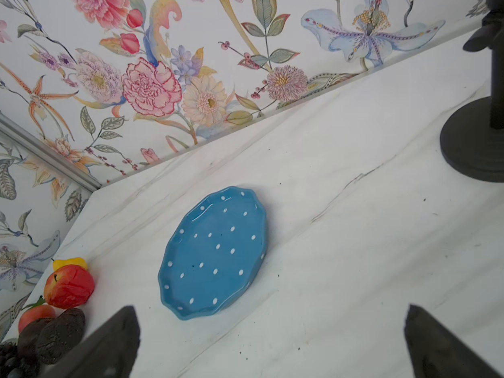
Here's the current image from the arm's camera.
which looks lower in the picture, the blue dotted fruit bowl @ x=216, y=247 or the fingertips The fingertips are lower in the picture.
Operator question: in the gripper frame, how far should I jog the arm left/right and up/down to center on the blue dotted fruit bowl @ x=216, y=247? Move the gripper 86 millimetres to the left and 194 millimetres down.
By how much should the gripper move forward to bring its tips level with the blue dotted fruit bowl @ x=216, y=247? Estimated 262 millimetres.
